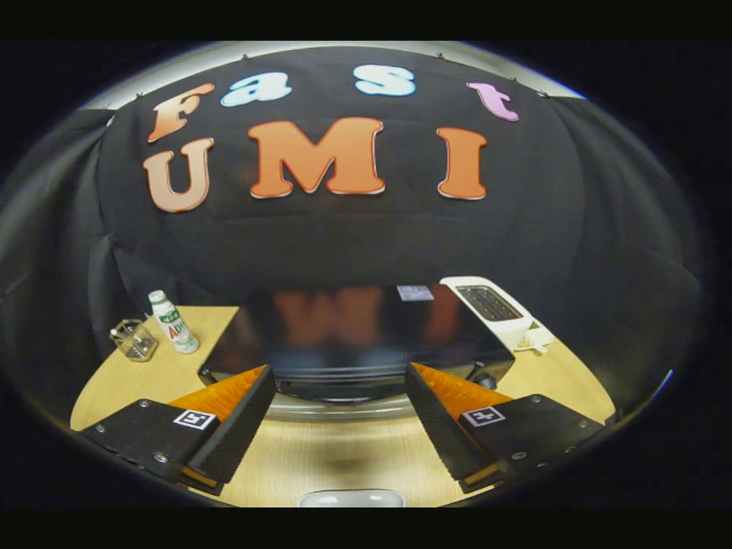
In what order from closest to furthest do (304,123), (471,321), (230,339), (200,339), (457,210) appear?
1. (230,339)
2. (471,321)
3. (200,339)
4. (304,123)
5. (457,210)

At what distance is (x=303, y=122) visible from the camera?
627 millimetres

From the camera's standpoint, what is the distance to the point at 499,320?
37.9 centimetres

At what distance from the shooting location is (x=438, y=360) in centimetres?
24.0

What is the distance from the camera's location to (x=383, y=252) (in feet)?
2.705

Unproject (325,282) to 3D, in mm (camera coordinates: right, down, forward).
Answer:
(-140, 31, 852)

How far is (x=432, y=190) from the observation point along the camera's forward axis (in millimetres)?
749

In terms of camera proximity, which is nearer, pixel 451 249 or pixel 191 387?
pixel 191 387

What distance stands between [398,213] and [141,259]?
108.3 centimetres

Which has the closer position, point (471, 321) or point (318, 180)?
point (471, 321)

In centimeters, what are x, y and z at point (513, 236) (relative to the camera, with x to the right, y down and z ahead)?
(56.7, -16.9, 82.4)

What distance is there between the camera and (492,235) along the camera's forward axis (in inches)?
32.25

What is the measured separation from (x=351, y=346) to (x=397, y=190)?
2.074 ft

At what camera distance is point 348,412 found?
11.39 inches

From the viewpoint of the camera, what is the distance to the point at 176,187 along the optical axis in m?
0.662

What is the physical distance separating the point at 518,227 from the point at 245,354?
3.186ft

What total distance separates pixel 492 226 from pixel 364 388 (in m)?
0.811

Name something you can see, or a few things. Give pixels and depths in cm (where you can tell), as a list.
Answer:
- glass jar [133,339]
- toaster oven [349,335]: 28.7 cm
- small bottle [174,322]: 41.0 cm
- counter [341,457]: 25.9 cm
- white toaster [494,308]: 42.2 cm
- door handle [341,409]: 29.1 cm
